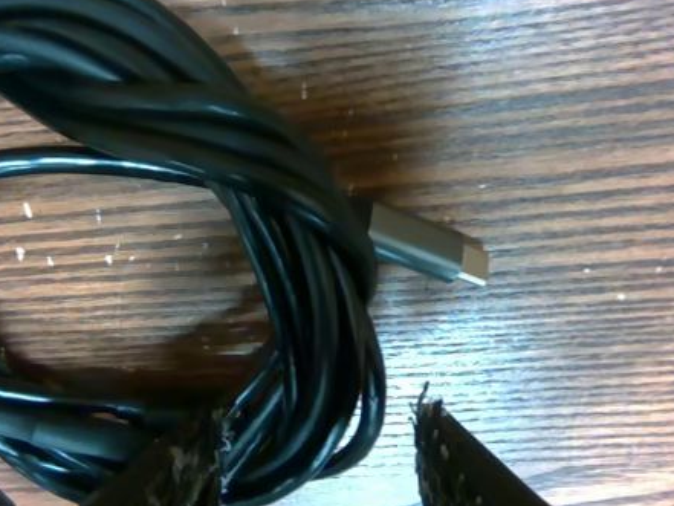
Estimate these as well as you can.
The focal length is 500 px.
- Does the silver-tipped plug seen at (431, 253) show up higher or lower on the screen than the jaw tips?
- Higher.
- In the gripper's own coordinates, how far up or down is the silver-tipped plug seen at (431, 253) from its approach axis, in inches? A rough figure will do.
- Up 1in.
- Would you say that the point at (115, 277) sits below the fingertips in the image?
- No.
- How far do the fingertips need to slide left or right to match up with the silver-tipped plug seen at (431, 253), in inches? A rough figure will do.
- Right 1in.
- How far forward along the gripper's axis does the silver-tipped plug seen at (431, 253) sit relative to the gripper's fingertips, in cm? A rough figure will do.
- 2cm.
